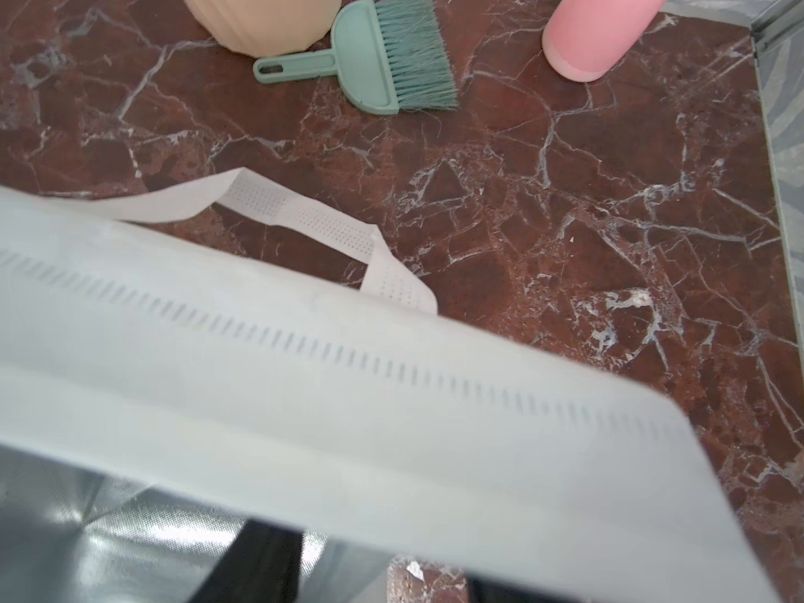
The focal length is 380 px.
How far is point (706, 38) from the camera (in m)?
0.460
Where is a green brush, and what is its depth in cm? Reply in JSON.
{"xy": [388, 61], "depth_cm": 38.8}
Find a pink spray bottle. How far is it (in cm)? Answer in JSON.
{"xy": [611, 4], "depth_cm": 35.0}
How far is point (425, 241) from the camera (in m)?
0.367
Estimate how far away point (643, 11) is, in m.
0.348
